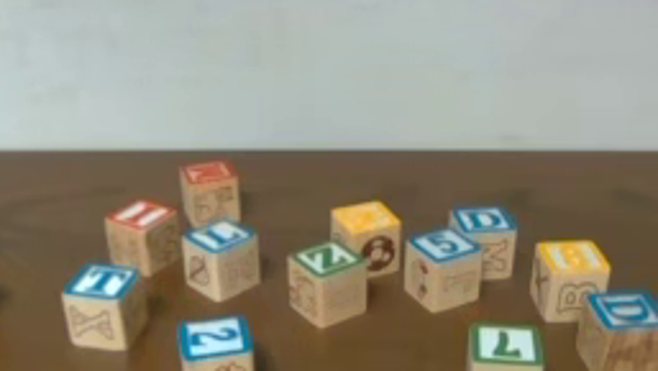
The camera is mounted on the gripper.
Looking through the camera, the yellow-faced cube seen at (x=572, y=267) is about 41 centimetres away.
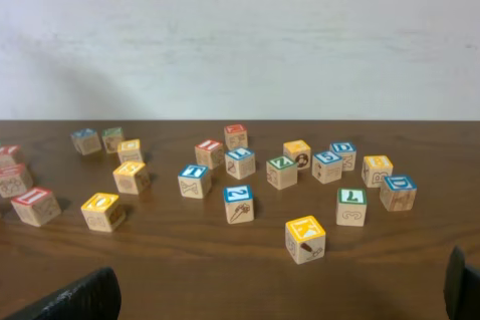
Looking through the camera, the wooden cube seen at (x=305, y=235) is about 30 centimetres away.
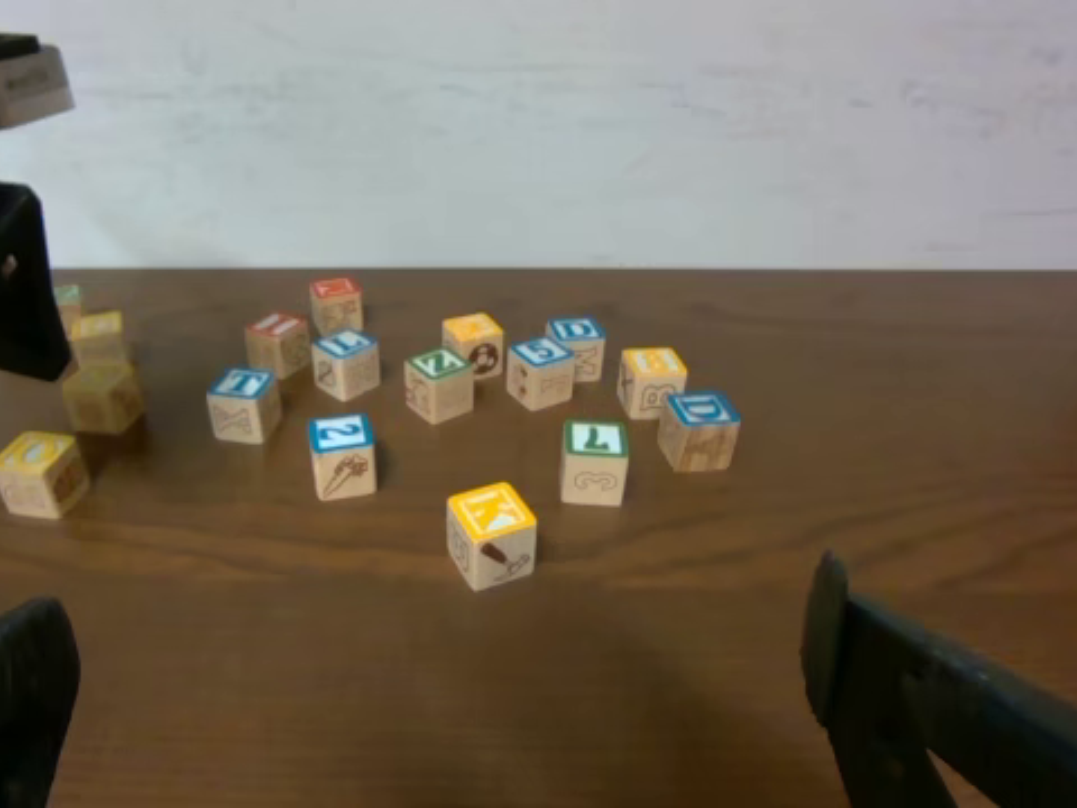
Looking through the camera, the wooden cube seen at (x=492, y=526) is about 30 centimetres away.
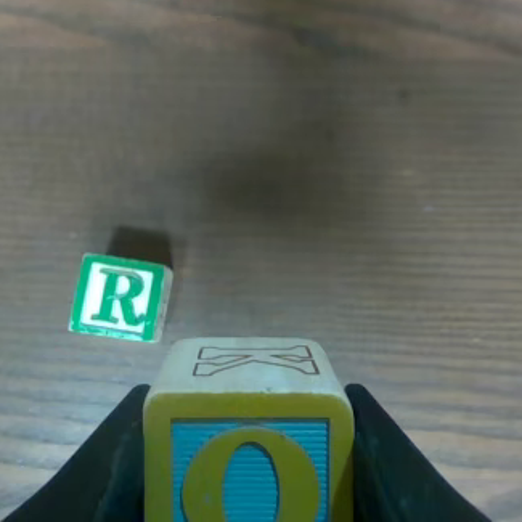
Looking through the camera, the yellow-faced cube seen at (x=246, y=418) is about 7 centimetres away.
